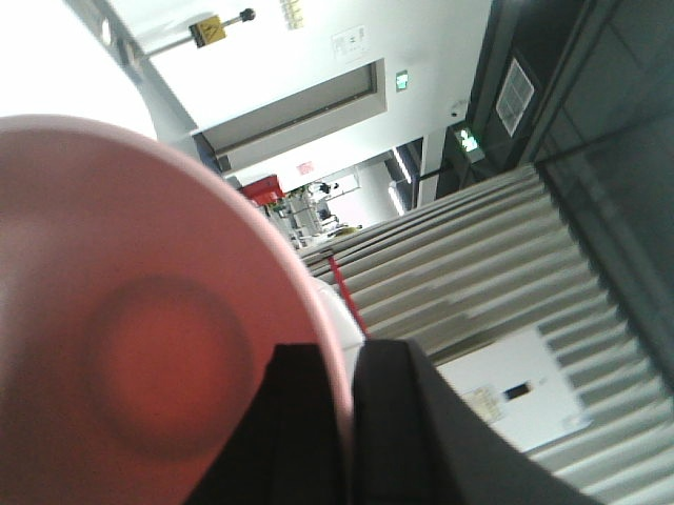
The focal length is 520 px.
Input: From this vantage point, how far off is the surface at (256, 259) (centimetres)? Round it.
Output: 15
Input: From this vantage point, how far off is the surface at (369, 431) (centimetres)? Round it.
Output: 8
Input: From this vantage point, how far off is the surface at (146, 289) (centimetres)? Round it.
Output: 16
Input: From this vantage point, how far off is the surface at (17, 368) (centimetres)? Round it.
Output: 16
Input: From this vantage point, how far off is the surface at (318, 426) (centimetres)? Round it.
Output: 8
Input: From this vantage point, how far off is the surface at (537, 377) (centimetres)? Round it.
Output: 281
